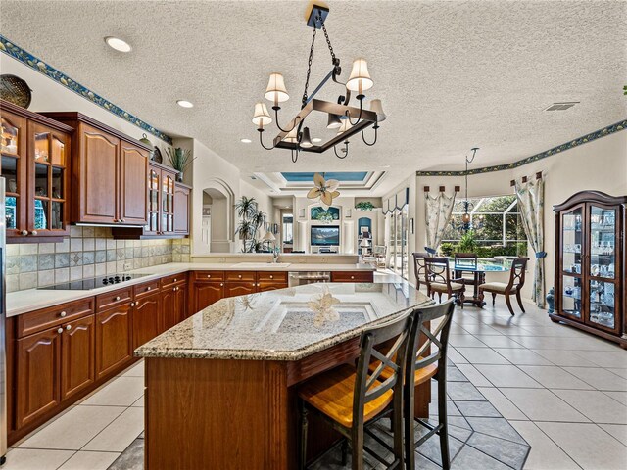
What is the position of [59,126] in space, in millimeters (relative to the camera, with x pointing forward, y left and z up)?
(2412, 2049, 873)

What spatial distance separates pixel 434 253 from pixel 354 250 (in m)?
5.28

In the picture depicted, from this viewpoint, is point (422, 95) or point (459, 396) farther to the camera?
point (422, 95)

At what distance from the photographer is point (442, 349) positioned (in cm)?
171

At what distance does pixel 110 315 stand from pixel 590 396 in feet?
13.9

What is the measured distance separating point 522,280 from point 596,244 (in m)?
1.22

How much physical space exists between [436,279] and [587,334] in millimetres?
2367

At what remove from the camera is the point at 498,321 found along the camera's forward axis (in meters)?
4.61

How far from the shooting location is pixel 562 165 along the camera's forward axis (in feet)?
16.2

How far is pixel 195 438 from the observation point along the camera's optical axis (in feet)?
4.21

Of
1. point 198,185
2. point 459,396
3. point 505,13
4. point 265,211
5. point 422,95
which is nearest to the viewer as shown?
point 505,13

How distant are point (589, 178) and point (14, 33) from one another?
669 cm

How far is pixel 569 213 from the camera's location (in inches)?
171

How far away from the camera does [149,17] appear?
6.70ft

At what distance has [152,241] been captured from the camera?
4.29m

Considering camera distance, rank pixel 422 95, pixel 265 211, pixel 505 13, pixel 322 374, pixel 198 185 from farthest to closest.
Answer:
pixel 265 211 > pixel 198 185 > pixel 422 95 > pixel 505 13 > pixel 322 374

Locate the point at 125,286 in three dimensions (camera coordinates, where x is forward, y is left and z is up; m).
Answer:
(2.89, 1.81, -0.50)

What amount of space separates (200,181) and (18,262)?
9.32ft

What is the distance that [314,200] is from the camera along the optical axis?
35.6 ft

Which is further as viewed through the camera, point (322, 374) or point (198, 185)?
point (198, 185)

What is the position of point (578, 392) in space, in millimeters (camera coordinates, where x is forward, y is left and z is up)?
(2607, -2309, -1370)

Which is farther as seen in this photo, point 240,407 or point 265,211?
point 265,211

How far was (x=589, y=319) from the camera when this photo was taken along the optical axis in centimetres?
400
